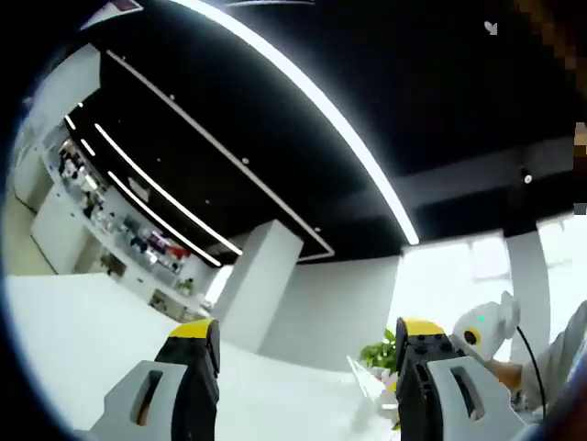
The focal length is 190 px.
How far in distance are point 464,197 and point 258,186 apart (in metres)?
3.013

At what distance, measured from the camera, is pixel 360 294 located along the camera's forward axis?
9.519 feet

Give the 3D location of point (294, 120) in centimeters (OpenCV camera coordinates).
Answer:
(-8.9, -127.6, 195.0)

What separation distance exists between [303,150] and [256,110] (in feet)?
2.529

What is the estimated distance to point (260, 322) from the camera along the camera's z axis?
274.4 cm

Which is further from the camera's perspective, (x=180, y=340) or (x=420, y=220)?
(x=420, y=220)

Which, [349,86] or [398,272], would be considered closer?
[349,86]

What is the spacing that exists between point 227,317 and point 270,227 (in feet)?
5.330

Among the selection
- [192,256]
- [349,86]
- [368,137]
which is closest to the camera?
[349,86]

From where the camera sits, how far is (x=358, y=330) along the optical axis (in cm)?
250.6

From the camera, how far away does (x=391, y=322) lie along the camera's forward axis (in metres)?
2.250

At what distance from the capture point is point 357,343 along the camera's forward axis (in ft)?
7.765

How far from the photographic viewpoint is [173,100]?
1803 mm

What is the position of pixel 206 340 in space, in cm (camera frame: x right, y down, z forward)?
(-4.8, 5.4, 7.9)

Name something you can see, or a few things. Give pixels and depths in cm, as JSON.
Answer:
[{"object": "green plant", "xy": [378, 355], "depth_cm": 85.3}, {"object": "white pillar", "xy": [253, 285], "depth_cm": 281.1}]

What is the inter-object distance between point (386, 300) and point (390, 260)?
2.299ft

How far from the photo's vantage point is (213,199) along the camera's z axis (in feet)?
11.613

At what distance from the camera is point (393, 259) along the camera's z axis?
2865 mm
